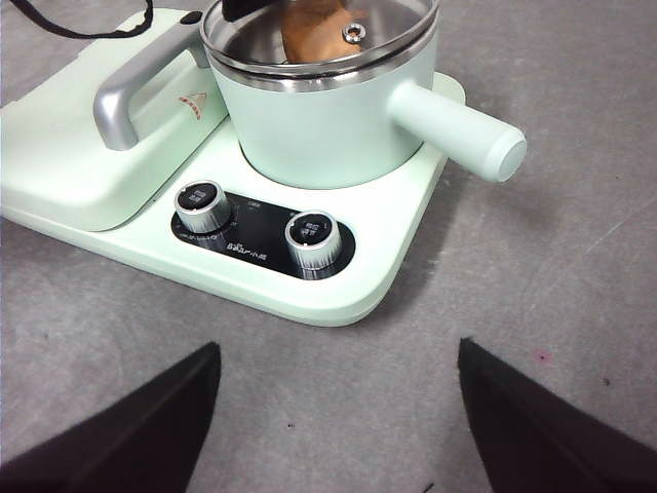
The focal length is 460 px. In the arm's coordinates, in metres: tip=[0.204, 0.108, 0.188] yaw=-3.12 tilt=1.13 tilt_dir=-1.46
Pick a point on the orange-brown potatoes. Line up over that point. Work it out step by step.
Orange-brown potatoes: at (309, 31)
Going straight down, the gripper lands: below the picture
Offset right in the picture ≈ -0.024 m
Offset up in the picture ≈ 0.256 m
Picture right, in the arm's axes = (cos(yaw), sin(yaw)) = (cos(-3.12), sin(-3.12)) = (-1.000, -0.022)
Picture up, in the arm's axes = (-sin(yaw), cos(yaw)) = (0.022, -1.000)
Move = offset right · picture right + offset up · picture up = -0.024 · (-1.000, -0.022) + 0.256 · (0.022, -1.000) = (0.030, -0.255) m
New position = tip + move = (0.204, 0.108) + (0.030, -0.255) = (0.234, -0.147) m
Length of the move = √(0.030² + (-0.255)²) = 0.257 m
Already lined up (within 0.02 m)? 0.257 ≥ 0.02, so no
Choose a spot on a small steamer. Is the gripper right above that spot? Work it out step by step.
Small steamer: at (323, 117)
Going straight down, the gripper lands: below the picture
Offset right in the picture ≈ -0.017 m
Offset up in the picture ≈ 0.187 m
Picture right, in the arm's axes = (cos(yaw), sin(yaw)) = (cos(-3.12), sin(-3.12)) = (-1.000, -0.022)
Picture up, in the arm's axes = (-sin(yaw), cos(yaw)) = (0.022, -1.000)
Move = offset right · picture right + offset up · picture up = -0.017 · (-1.000, -0.022) + 0.187 · (0.022, -1.000) = (0.021, -0.187) m
New position = tip + move = (0.204, 0.108) + (0.021, -0.187) = (0.225, -0.079) m
Length of the move = √(0.021² + (-0.187)²) = 0.188 m
Lined up (within 0.02 m)? 0.188 ≥ 0.02, so no
